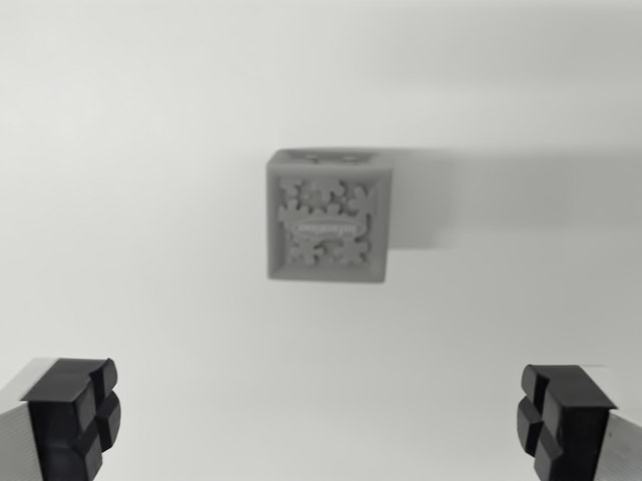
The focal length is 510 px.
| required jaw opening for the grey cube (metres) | 0.054 |
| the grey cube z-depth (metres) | 0.221 |
